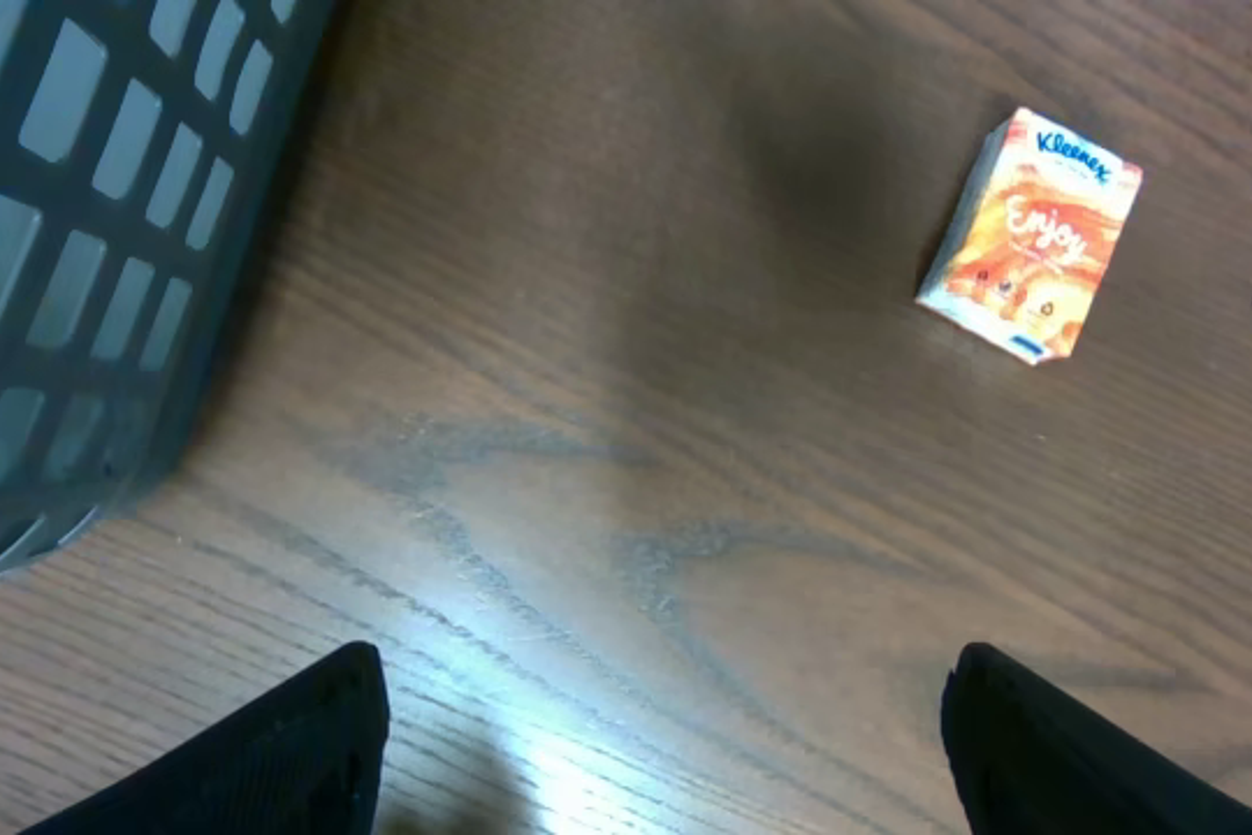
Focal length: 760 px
<question>need width of the small orange tissue pack
Reply in plain English.</question>
<answer>It measures about 5.2 cm.</answer>
<question>How far back from the lens is the small orange tissue pack? Reply in plain English.</question>
<answer>Close to 24.8 cm.</answer>
<question>Actual length of the small orange tissue pack, please. Reply in plain English.</question>
<answer>It's 7.5 cm long.</answer>
